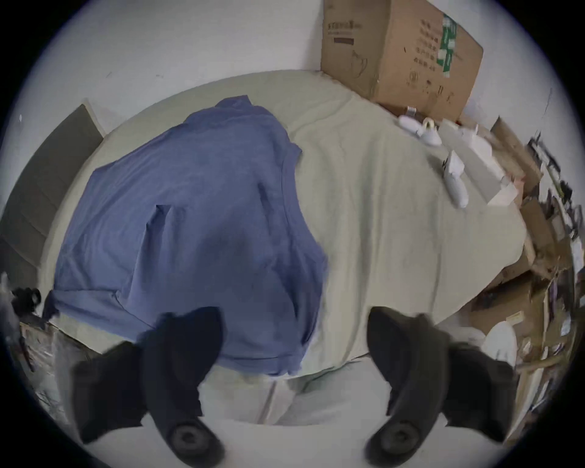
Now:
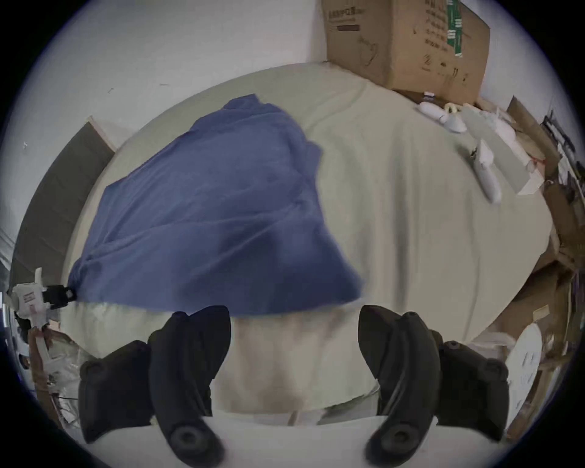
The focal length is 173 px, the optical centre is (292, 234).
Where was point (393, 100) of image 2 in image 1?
[375, 113]
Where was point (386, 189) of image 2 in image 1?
[355, 189]
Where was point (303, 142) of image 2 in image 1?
[286, 143]
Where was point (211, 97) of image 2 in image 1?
[205, 93]
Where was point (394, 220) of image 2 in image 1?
[360, 214]
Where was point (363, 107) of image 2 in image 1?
[346, 117]
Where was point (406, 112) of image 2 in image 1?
[385, 124]
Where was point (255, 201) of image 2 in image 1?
[239, 191]
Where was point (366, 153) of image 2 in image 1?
[341, 157]
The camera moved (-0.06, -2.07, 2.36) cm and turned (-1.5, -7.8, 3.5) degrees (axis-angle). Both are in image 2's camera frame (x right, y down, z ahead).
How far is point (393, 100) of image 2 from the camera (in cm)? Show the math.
In image 1: (375, 113)
Lens distortion: too large to triangulate
Estimated depth ≈ 30.5 cm
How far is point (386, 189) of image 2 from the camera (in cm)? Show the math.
In image 1: (355, 189)
Lens distortion: too large to triangulate
Estimated depth ≈ 18.8 cm
